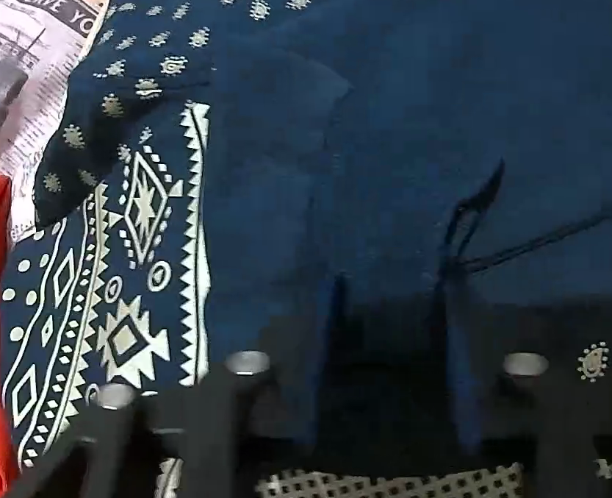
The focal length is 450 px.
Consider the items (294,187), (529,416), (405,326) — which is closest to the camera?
(529,416)

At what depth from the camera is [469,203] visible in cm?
12.5

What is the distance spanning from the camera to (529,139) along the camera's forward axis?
0.14m

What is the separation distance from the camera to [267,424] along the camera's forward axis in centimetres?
7.2

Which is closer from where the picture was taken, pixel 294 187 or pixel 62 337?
pixel 294 187

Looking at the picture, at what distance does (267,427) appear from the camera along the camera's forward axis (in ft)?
0.24

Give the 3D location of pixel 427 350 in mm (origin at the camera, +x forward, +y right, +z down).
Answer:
(117, 32, 28)

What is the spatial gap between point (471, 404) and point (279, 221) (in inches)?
3.27

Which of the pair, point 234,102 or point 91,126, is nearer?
point 234,102

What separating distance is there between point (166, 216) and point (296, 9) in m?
0.11

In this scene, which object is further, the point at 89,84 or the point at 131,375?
the point at 89,84

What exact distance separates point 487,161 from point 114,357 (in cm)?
15.0

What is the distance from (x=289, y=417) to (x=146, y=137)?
0.15m

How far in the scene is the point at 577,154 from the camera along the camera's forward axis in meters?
0.13

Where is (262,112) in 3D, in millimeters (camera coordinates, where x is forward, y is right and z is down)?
(148, -16, -46)

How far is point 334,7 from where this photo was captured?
6.57 inches

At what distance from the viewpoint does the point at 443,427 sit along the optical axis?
0.12 metres

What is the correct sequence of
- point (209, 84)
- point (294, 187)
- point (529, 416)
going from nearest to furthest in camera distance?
point (529, 416) < point (294, 187) < point (209, 84)

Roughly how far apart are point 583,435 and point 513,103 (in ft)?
0.40

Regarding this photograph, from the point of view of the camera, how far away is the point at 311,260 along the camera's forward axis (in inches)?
5.09

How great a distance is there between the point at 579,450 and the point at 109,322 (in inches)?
6.39

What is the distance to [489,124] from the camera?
13.8 centimetres

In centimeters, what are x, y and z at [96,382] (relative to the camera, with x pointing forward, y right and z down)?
(15.9, -8.3, 5.5)
